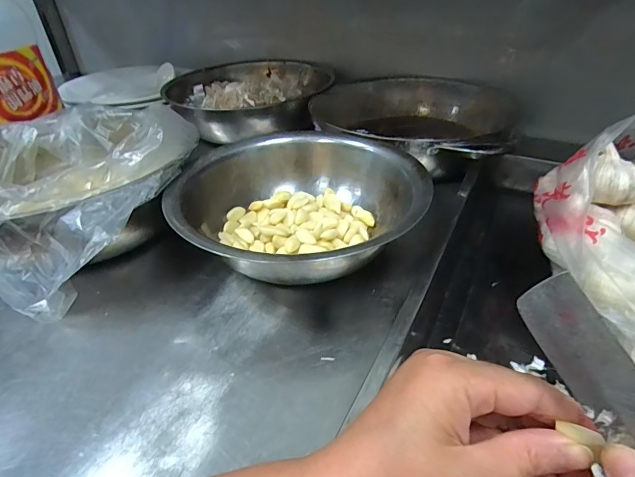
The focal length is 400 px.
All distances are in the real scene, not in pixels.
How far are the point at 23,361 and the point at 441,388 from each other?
1.239 ft

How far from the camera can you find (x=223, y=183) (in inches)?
20.11

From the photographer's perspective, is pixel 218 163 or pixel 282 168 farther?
pixel 282 168

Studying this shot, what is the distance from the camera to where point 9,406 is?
328 millimetres

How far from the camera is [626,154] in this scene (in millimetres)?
396

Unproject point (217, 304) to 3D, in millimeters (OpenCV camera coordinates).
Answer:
(-102, 67, 409)

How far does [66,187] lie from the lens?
15.46 inches

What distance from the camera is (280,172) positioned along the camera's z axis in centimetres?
56.5

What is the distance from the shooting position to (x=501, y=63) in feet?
3.78

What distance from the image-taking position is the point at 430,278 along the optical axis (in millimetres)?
350

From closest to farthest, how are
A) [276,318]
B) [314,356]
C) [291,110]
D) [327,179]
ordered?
[314,356], [276,318], [327,179], [291,110]

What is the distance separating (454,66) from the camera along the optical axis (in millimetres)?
1206

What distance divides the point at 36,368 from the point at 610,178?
52.4cm

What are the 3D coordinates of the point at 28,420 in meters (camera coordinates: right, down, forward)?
(-0.229, 0.144, 0.319)

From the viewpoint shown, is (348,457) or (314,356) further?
(314,356)

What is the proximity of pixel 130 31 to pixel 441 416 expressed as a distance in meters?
1.42

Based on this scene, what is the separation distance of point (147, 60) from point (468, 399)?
1415 mm

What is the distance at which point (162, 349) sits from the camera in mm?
369

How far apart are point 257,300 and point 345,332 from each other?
0.10 meters

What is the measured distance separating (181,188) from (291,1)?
0.97m

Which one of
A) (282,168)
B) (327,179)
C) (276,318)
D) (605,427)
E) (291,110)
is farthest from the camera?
(291,110)

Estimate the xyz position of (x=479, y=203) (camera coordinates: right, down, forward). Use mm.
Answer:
(211, -45, 525)
